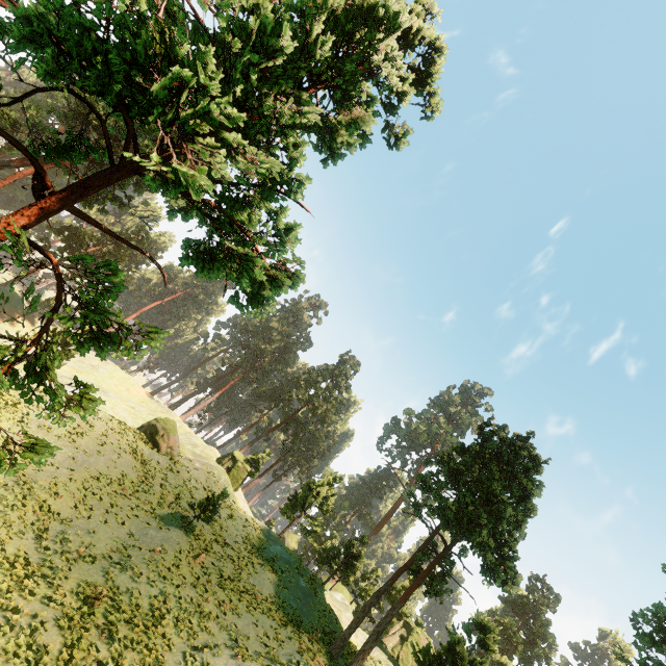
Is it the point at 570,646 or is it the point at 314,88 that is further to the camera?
the point at 570,646

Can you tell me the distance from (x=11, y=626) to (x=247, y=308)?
13.1 m

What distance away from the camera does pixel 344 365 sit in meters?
65.0

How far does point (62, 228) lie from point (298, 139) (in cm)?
5301

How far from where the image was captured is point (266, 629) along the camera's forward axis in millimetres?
19891

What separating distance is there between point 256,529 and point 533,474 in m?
26.1

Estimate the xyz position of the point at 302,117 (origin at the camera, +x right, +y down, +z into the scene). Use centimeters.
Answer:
(-60, -421, 649)

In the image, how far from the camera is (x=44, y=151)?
851cm

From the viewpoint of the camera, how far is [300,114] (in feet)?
21.4

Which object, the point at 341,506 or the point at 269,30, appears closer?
the point at 269,30

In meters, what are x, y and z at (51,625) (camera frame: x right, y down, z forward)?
(-9.94, 10.34, 11.76)

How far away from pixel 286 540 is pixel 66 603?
174ft

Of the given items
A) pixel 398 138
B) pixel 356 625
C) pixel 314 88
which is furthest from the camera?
pixel 356 625

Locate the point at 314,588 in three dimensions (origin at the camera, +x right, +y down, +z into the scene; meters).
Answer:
(-1.63, 22.80, 29.72)

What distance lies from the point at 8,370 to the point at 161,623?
1578 centimetres

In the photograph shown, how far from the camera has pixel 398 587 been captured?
43.8 metres

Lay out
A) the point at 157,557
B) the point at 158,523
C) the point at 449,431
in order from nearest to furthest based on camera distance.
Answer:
the point at 157,557, the point at 158,523, the point at 449,431

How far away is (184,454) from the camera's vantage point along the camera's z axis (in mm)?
36969

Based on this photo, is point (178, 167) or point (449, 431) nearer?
point (178, 167)

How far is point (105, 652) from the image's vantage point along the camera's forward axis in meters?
12.3

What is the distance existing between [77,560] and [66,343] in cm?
2478

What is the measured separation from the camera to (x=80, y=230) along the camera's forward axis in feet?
160

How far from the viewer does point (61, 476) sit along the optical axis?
20438 mm
